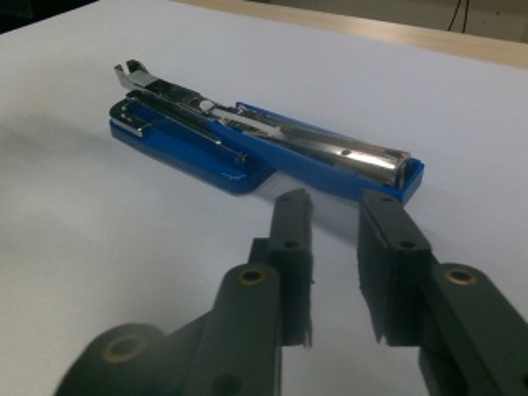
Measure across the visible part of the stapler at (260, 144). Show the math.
Physical size ~ 4.6 cm
Edge pixels: (244, 194), (271, 112)
Size in pixels = sqrt((271 - 244)**2 + (194 - 112)**2) = 86 px
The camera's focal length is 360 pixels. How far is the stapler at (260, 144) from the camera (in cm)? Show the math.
Distance from the camera = focal length * physical size / size in pixels = 360 * 4.6 / 86 = 19.3 cm
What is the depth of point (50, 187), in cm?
21.7
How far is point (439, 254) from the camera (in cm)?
15.8
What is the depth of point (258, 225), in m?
0.180
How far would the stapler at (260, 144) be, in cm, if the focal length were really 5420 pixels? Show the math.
Distance from the camera = focal length * physical size / size in pixels = 5420 * 4.6 / 86 = 289.9 cm
